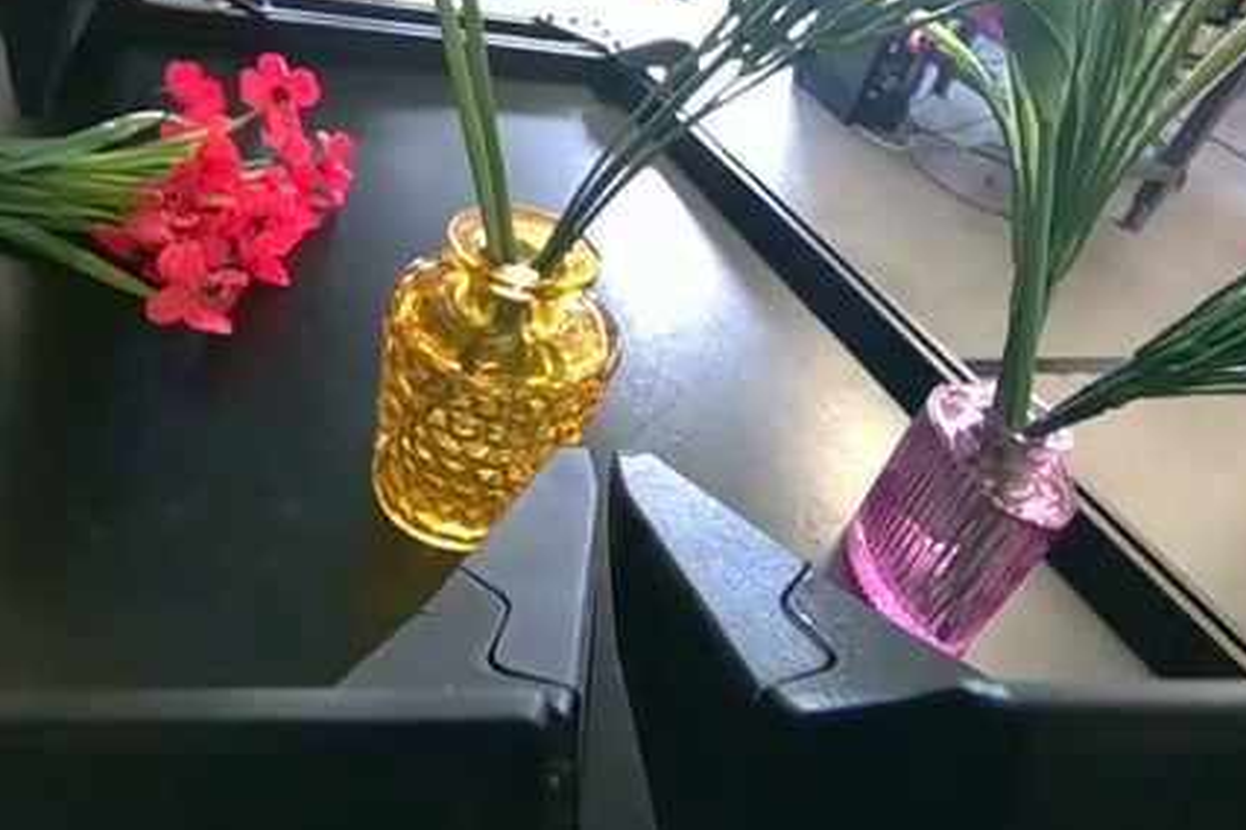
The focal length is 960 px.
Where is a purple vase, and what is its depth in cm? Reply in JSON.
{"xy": [952, 515], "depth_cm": 30.6}
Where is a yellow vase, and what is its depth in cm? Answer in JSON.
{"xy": [489, 390], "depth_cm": 26.9}
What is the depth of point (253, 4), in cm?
59.7
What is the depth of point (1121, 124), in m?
0.273
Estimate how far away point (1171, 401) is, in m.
2.309
